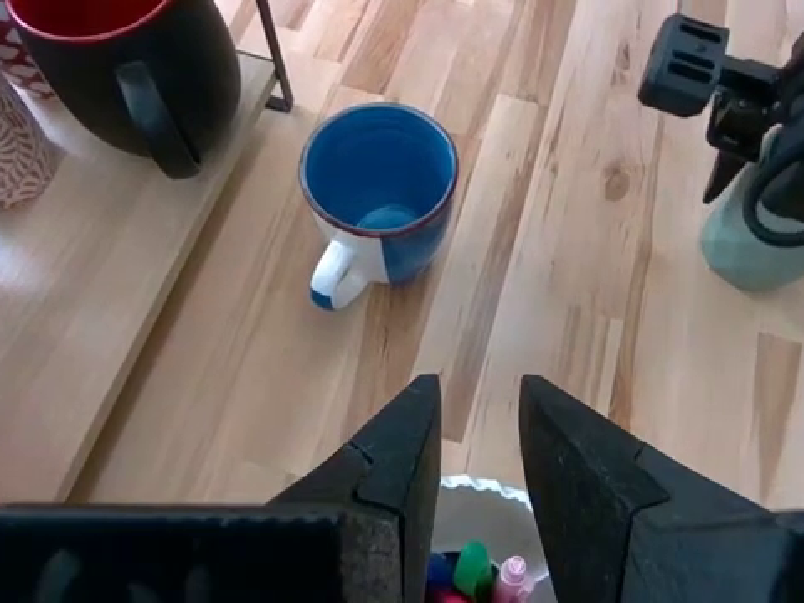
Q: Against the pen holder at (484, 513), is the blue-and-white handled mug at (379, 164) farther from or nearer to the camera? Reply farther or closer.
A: Farther
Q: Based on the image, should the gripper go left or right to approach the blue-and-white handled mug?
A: Left
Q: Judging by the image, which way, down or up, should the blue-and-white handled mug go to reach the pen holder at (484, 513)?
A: Down
